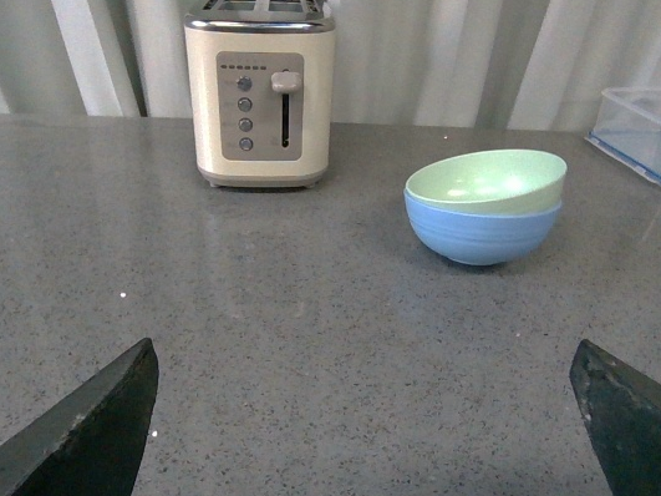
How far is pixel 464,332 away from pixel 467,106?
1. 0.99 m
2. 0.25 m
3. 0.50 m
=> 3
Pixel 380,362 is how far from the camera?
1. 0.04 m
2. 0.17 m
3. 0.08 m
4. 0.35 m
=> 4
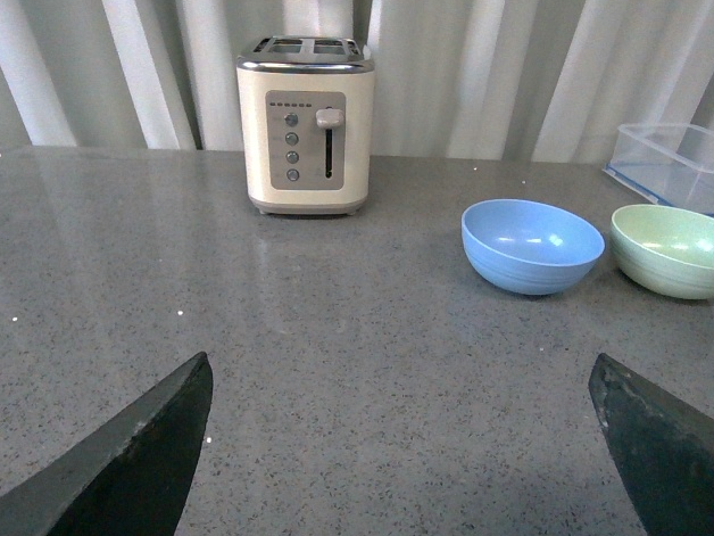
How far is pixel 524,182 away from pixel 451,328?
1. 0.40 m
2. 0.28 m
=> 1
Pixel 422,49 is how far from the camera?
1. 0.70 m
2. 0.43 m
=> 1
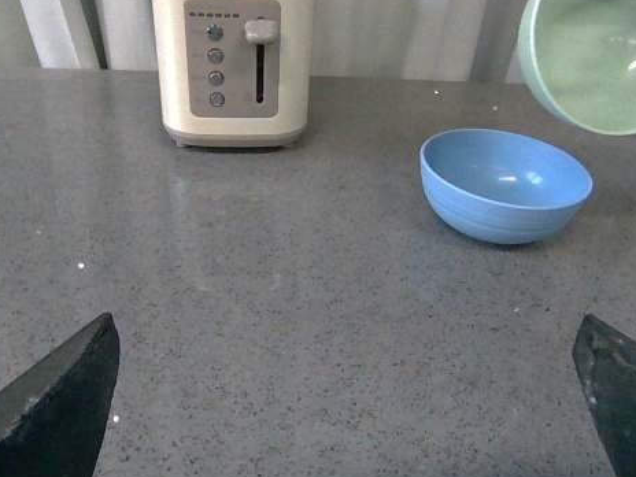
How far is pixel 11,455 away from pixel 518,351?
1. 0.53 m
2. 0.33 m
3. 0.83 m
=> 2
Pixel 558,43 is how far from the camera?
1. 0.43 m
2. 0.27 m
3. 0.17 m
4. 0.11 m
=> 1
